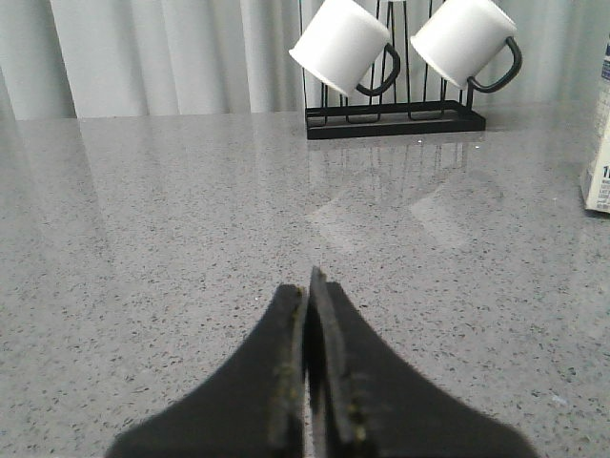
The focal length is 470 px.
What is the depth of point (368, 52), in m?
0.530
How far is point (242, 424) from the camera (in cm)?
6.1
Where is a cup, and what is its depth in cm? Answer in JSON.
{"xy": [344, 38], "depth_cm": 51.7}
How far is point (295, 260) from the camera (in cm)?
31.8
